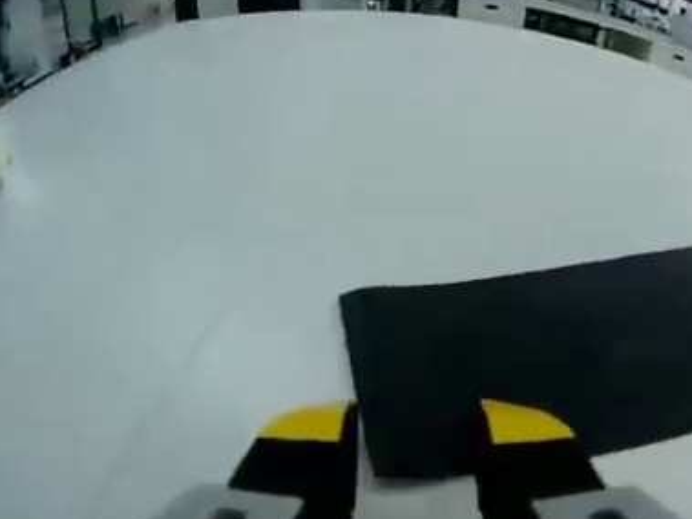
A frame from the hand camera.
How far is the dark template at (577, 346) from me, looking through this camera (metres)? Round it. 0.15 m.
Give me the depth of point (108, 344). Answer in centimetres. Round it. 17 cm.
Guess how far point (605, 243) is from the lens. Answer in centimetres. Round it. 20 cm.
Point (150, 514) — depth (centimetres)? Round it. 11 cm.
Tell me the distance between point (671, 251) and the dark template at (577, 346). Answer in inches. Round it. 4 in.
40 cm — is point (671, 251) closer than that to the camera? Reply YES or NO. YES.
